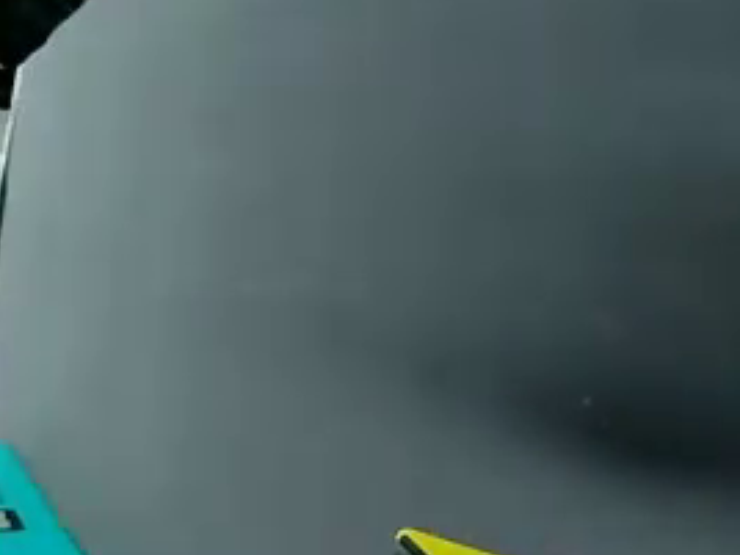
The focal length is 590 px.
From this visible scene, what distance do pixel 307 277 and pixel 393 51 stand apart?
13.9cm

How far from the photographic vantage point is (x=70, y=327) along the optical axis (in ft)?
1.948

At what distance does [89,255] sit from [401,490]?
450 mm

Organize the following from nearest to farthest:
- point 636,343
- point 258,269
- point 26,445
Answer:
1. point 636,343
2. point 258,269
3. point 26,445

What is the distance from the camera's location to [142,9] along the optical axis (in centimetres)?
54.4

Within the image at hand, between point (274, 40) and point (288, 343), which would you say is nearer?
point (288, 343)

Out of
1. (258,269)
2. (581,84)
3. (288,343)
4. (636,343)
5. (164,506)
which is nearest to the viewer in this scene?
(636,343)

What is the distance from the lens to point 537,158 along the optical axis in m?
0.248

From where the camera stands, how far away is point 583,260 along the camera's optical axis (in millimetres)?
230

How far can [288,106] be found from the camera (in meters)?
0.365

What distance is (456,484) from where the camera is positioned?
25.5cm

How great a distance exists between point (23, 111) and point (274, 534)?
0.891 m

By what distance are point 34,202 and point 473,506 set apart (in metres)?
0.763

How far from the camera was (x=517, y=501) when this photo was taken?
0.767ft

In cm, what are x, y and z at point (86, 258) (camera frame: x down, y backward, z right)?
(-2.4, -57.4, -30.1)

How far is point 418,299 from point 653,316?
11.7 cm

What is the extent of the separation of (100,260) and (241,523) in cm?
33.2

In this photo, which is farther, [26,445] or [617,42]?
[26,445]

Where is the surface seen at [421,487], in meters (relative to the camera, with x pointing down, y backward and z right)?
(0.098, -0.267, 0.028)

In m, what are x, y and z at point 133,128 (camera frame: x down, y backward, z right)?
(-0.150, -0.525, -0.223)

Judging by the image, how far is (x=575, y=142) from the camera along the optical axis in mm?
236

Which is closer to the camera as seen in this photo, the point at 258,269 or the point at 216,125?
the point at 258,269

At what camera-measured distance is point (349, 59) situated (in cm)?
33.1
